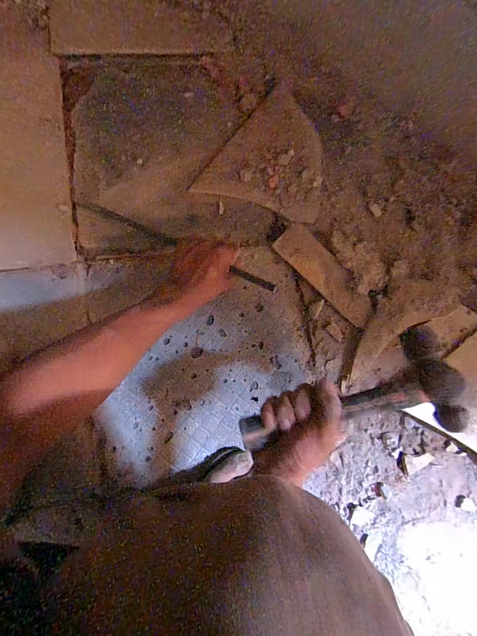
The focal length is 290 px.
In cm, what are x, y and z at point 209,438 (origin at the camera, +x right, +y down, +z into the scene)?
(-5.0, 20.7, 49.5)

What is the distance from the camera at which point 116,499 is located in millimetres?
449

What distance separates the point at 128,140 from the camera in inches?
21.20

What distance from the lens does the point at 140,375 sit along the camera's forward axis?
0.50 meters

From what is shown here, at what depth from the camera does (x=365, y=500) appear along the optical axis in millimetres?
502

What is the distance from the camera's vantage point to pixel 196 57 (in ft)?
1.85

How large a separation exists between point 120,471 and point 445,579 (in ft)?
1.94

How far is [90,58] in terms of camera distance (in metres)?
0.55

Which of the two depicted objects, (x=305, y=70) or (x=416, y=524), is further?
(x=305, y=70)

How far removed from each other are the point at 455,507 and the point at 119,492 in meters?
0.59

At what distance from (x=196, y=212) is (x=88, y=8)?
1.454 ft

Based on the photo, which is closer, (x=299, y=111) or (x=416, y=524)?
(x=416, y=524)

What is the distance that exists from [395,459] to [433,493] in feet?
0.32

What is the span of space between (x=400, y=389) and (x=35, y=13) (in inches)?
34.90

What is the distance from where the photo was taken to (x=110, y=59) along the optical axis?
553mm

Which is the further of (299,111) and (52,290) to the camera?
(299,111)

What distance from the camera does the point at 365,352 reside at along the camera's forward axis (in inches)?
20.46

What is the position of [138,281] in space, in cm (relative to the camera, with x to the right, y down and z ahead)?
(-18.1, -6.5, 51.7)

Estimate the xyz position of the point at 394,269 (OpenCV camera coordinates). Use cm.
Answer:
(29.1, -8.9, 53.3)

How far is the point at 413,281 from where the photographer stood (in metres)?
0.53

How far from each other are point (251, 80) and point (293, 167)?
7.68 inches
